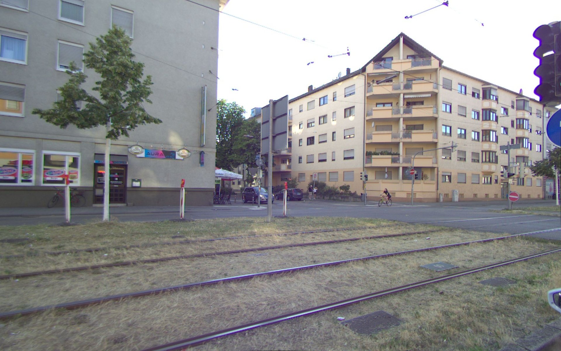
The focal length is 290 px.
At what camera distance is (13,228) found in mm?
6936

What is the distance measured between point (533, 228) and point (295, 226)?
8.35 meters

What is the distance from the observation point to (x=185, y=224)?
824 centimetres

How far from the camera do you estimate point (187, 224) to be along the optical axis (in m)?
8.28

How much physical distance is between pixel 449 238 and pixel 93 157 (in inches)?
697

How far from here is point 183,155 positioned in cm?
1957

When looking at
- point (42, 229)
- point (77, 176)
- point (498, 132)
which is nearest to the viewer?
point (42, 229)

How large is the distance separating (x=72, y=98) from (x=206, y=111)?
528 inches

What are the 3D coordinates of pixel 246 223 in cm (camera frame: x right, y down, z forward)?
(-111, 136, 881)

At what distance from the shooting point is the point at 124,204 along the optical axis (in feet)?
54.5

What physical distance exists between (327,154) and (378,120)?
8.84m

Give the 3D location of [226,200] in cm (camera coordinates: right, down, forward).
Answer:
(-476, 186, 2412)

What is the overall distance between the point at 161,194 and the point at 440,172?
105 ft

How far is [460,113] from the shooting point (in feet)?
123

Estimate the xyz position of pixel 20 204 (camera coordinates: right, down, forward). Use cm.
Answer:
(-1297, 130, 1425)

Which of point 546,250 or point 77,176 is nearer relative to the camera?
point 546,250

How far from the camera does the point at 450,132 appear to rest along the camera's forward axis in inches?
1425

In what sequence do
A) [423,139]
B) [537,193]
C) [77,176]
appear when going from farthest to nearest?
1. [537,193]
2. [423,139]
3. [77,176]

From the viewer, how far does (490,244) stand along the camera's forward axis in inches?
280

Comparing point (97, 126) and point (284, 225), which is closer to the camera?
point (284, 225)

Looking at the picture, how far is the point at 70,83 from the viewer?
6.90 m

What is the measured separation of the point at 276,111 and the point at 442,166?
3183cm

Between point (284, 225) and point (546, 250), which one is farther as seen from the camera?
point (284, 225)
